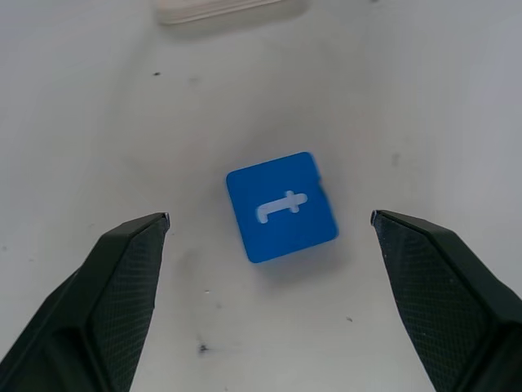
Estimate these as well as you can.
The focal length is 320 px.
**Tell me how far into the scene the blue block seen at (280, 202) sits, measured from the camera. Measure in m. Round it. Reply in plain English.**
The estimated depth of the blue block seen at (280, 202) from the camera is 0.11 m.

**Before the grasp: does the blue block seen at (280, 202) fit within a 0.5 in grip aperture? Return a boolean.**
False

